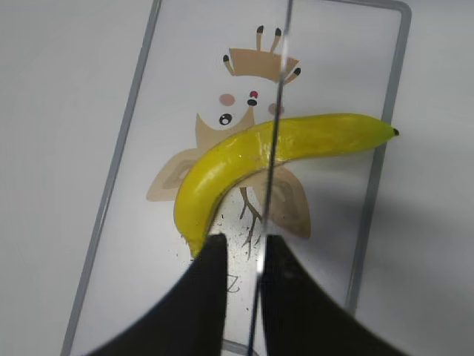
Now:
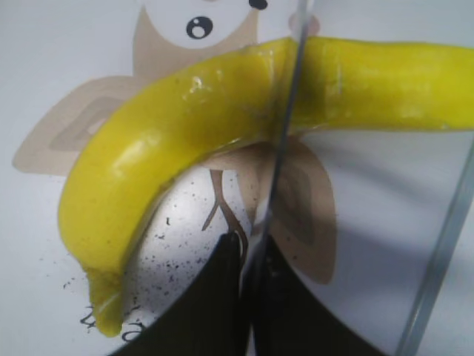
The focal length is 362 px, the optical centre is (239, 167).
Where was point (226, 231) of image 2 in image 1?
[252, 218]
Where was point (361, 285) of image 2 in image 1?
[327, 237]
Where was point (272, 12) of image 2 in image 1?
[260, 106]
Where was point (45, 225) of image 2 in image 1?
[164, 226]
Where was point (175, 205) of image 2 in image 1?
[224, 208]
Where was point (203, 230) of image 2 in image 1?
[240, 219]
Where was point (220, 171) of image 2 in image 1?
[245, 188]
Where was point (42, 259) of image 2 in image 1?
[164, 242]
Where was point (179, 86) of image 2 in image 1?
[219, 151]
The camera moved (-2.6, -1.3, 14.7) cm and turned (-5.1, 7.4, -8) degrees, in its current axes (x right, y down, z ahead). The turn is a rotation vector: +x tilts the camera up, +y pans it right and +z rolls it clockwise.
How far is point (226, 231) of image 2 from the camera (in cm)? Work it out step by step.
Match in image 1: (252, 218)
Lens distortion: small
Without the rotation = (252, 218) rotated by (5.1, -7.4, 8) degrees = (200, 184)
Parallax in y = 184 - 231 = -47 px
Pixels from centre = 184 - 167 = 17 px
Depth = (focal length * move down - pixels from centre * move ahead) / parallax = (362 * (-1.3) - 17 * 14.7) / (-47) = (-470.6 - 249.9) / (-47) = -720.5 / (-47) = 15.3 cm
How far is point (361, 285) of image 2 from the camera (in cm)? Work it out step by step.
Match in image 1: (327, 237)
Lens distortion: small
Without the rotation = (327, 237) rotated by (5.1, -7.4, 8) degrees = (270, 211)
Parallax in x = 270 - 361 = -91 px
Pixels from centre = 270 - 239 = 31 px
Depth = (focal length * move right - pixels from centre * move ahead) / parallax = (362 * (-2.6) - 31 * 14.7) / (-91) = (-941.2 - 455.7) / (-91) = -1396.9 / (-91) = 15.4 cm
